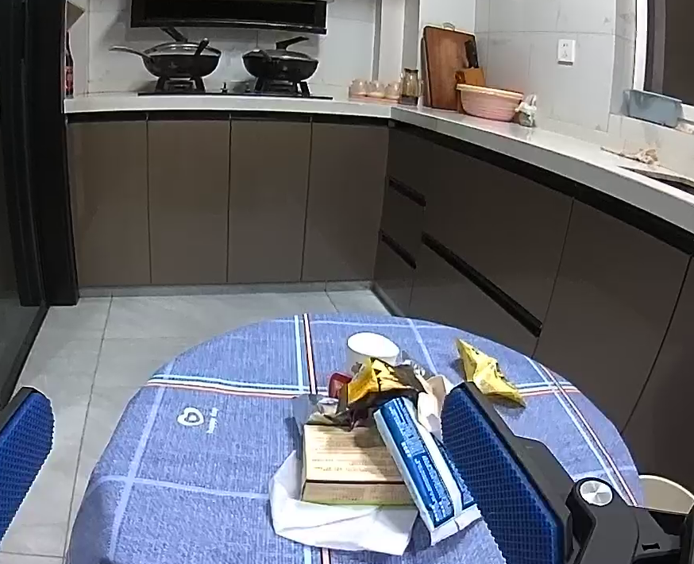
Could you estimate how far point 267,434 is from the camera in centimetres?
47.0

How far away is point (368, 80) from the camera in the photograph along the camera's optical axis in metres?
2.26

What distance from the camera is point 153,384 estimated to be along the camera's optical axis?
0.51 meters

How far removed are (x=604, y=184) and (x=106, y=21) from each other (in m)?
2.09

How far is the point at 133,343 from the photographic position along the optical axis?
1550 millimetres

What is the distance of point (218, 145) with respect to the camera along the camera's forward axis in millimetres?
1710

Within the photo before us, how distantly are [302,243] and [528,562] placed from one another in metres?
1.93

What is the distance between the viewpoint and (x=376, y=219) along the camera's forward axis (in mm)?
2045

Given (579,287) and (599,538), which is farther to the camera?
(579,287)

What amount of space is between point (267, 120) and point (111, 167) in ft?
2.01

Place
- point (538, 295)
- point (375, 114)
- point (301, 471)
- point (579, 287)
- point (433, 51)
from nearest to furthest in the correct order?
point (301, 471), point (579, 287), point (538, 295), point (375, 114), point (433, 51)

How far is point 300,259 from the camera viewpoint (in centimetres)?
201.1

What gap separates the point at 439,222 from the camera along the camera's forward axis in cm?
159.7

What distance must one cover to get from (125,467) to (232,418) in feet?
0.42

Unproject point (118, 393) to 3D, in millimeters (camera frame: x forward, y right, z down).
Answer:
(1303, -663, 340)

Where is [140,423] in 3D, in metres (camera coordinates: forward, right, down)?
(0.442, -0.202, 0.145)

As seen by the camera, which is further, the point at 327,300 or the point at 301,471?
the point at 327,300

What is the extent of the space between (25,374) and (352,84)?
76.25 inches

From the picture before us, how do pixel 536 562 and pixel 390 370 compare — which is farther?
pixel 390 370

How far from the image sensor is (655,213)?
0.78m

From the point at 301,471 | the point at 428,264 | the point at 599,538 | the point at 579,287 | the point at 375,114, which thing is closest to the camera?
the point at 599,538

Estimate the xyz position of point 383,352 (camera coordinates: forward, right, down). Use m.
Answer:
(0.487, 0.038, 0.070)

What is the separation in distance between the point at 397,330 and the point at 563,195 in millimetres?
611
